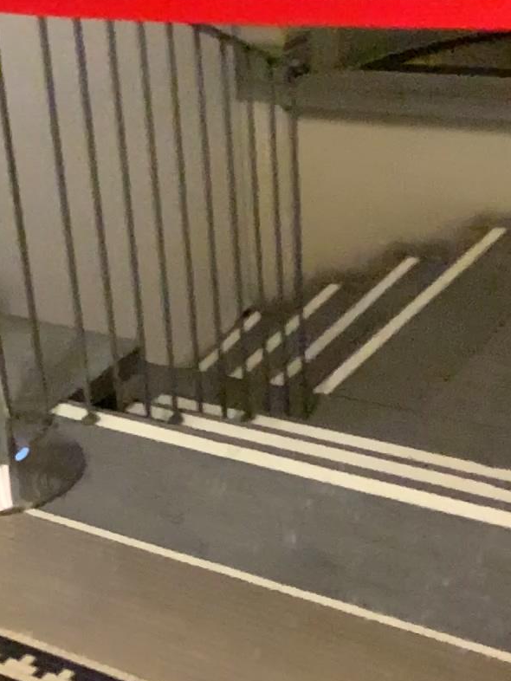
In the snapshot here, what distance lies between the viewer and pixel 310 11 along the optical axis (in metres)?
2.01

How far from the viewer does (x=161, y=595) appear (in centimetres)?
235

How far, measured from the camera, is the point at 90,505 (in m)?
2.61

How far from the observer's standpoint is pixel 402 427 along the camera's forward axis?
3770 millimetres

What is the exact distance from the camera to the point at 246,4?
83.3 inches

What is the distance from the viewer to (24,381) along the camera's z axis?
3.11 m

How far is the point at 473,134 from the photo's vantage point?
5061mm

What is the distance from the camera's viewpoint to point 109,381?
10.6 feet

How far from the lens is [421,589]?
2.33 m
